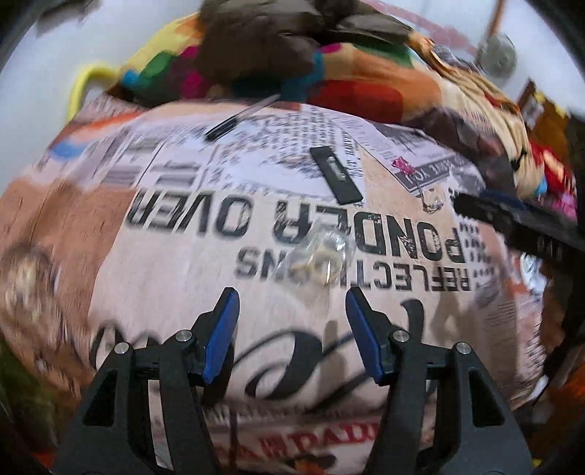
[request] Depth estimate for pixel (x=359, y=372), please. Reply in plain English.
[reply] 123mm, roughly.
[request] How far are pixel (x=359, y=372) and pixel (x=299, y=268) from each other? Reply in plain English.
[reply] About 85mm.
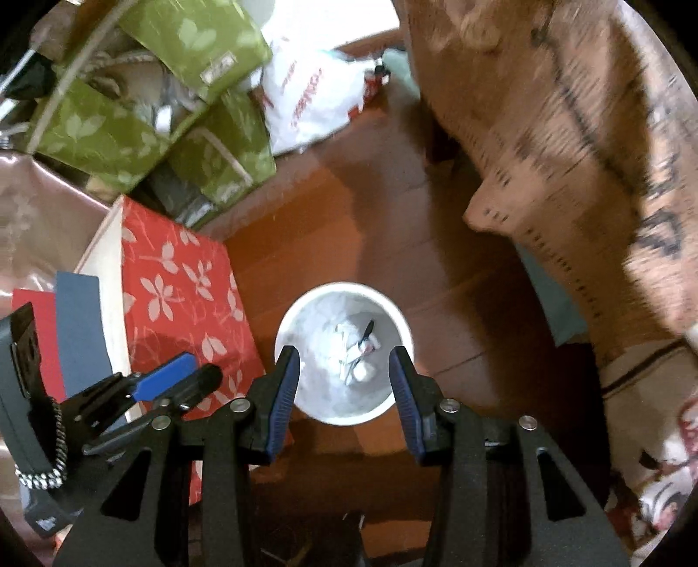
[request] Depth estimate for pixel (x=344, y=188), please. Reply in plain English.
[reply] 587mm, roughly.
[request] How far are pixel (x=344, y=188) and pixel (x=450, y=223) from each other? Reply in plain English.
[reply] About 250mm.
